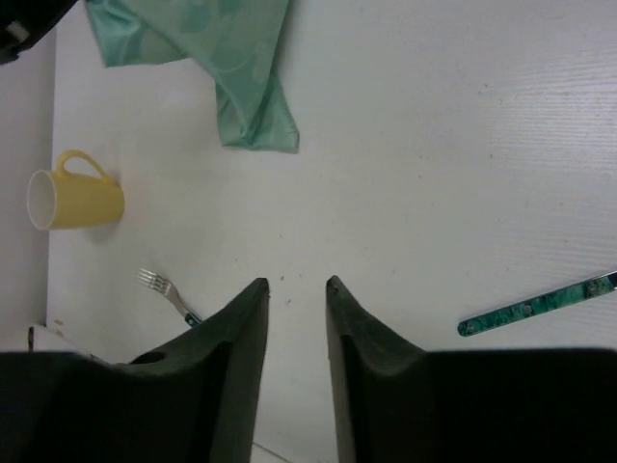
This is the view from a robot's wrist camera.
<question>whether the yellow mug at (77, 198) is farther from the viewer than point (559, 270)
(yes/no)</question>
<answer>Yes</answer>
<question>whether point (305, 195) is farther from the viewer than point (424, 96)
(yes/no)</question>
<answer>Yes</answer>
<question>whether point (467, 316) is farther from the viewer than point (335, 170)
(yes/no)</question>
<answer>No</answer>
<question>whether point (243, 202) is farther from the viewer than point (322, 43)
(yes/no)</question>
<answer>Yes</answer>
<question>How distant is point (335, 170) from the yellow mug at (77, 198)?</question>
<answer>0.356 meters</answer>
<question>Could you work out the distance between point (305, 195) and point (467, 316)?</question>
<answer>0.193 meters</answer>
